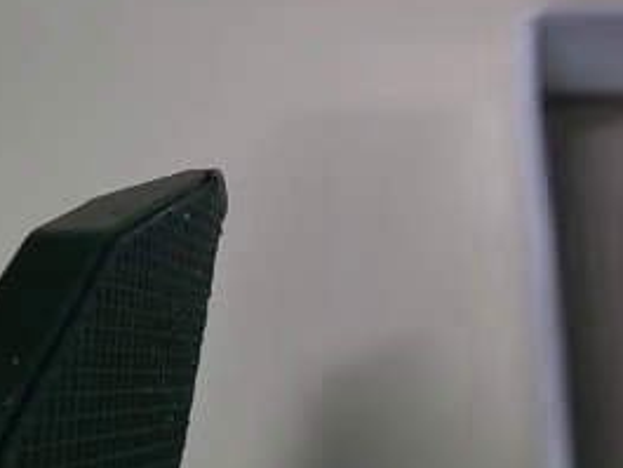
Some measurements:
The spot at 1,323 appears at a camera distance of 71 millimeters.
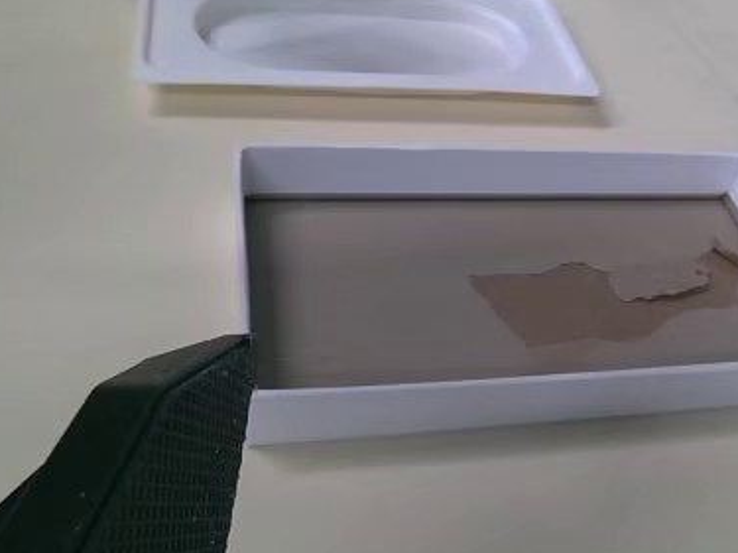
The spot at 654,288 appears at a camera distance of 248 millimeters.
